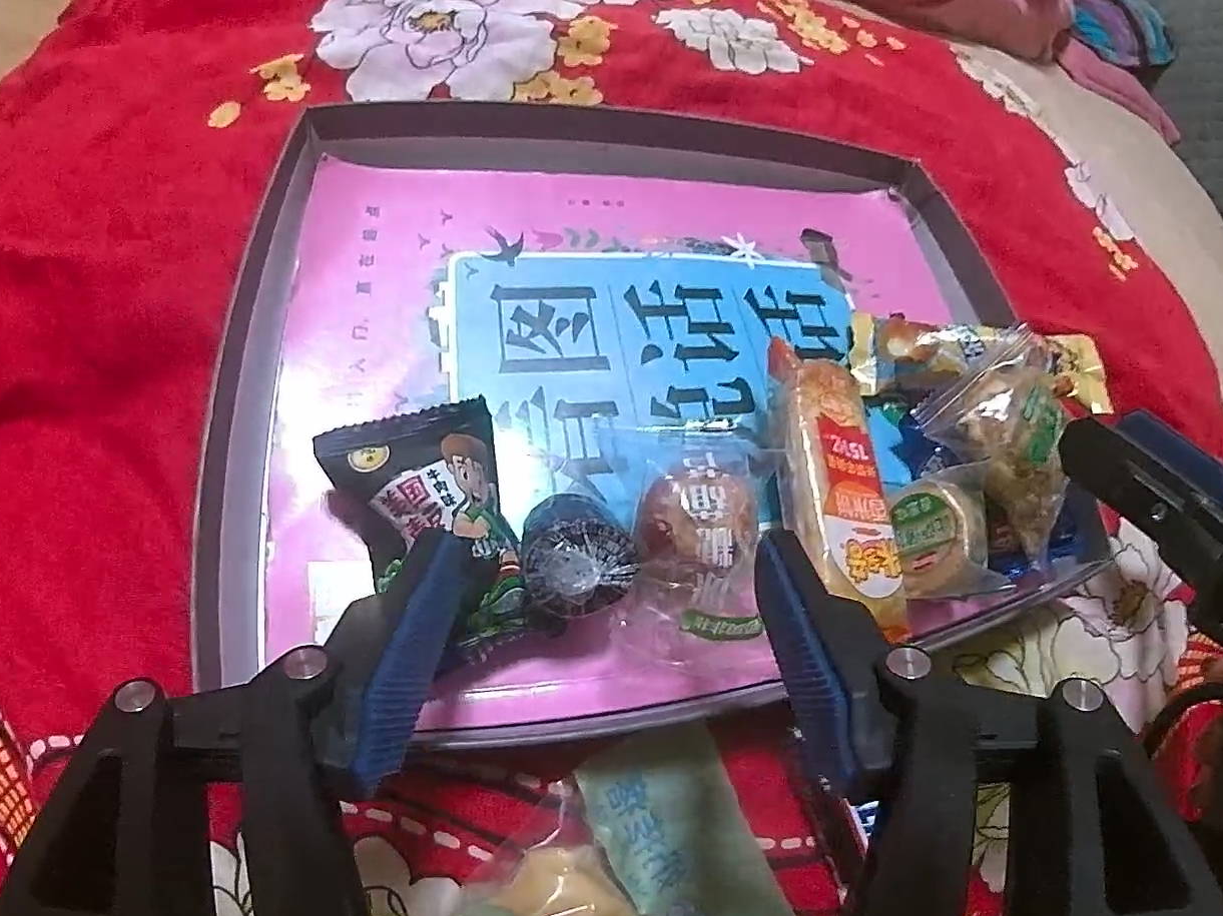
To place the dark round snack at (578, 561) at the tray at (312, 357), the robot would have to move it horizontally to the left in the image.
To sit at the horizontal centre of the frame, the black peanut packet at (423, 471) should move right.
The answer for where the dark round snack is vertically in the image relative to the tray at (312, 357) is down.
